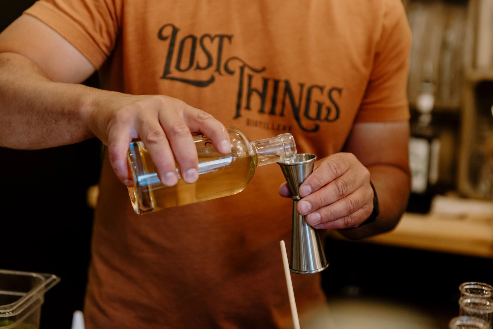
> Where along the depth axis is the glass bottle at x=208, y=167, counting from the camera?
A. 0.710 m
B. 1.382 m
A.
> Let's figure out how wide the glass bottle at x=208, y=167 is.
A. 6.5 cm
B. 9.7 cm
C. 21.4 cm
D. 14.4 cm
A.
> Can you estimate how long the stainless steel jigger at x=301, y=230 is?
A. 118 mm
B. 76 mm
A.
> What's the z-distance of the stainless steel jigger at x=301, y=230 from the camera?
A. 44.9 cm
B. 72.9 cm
B.
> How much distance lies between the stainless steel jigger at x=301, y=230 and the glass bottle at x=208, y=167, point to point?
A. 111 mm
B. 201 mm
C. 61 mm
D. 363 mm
A.
